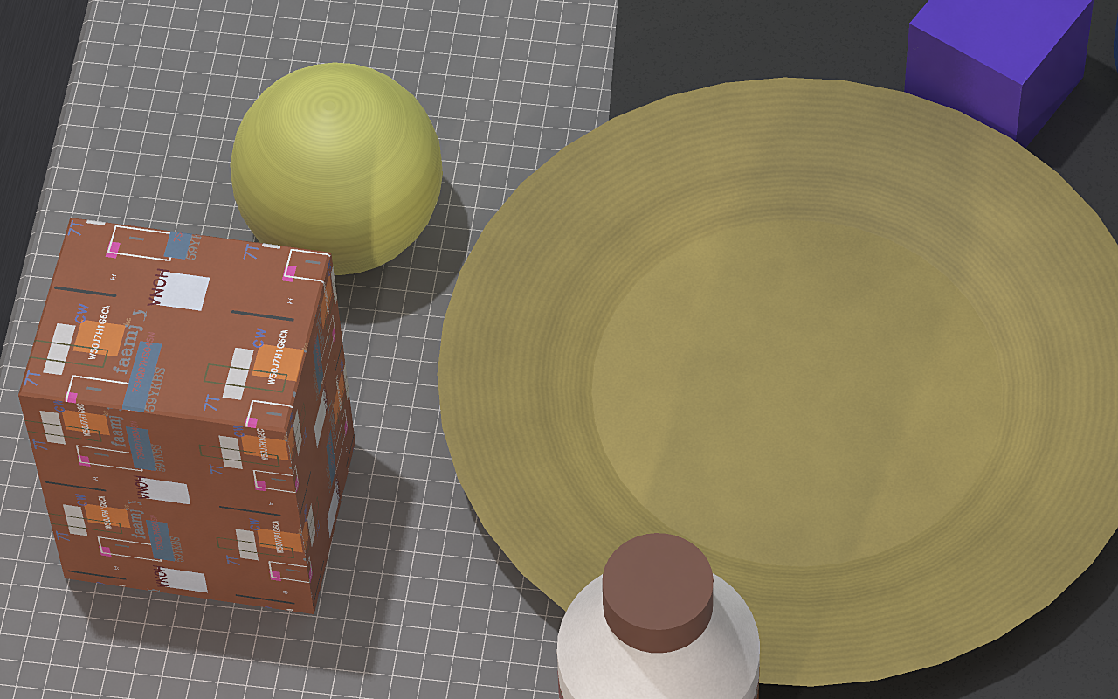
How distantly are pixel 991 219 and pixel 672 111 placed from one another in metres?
0.109

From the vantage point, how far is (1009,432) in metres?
1.267

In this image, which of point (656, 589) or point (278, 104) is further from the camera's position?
point (278, 104)

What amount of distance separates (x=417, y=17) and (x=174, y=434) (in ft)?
0.816

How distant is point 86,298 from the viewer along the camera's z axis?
118.4 centimetres

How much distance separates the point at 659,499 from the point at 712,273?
0.085 metres

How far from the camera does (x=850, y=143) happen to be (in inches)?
51.97

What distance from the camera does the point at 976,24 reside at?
4.288 feet

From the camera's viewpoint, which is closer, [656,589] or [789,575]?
[656,589]

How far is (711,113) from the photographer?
4.346 feet

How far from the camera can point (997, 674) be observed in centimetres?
122.8

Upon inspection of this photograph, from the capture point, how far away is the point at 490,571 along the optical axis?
1254mm

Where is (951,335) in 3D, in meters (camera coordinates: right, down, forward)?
(0.123, -0.005, 1.289)

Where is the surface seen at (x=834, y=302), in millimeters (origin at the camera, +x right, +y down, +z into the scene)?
(87, -15, 1297)

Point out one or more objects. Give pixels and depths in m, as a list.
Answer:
- plate (797, 369): 1.284 m
- ball (337, 165): 1.263 m

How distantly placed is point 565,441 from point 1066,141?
0.200 m

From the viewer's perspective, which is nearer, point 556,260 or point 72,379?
point 72,379

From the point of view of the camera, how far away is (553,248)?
1301 mm
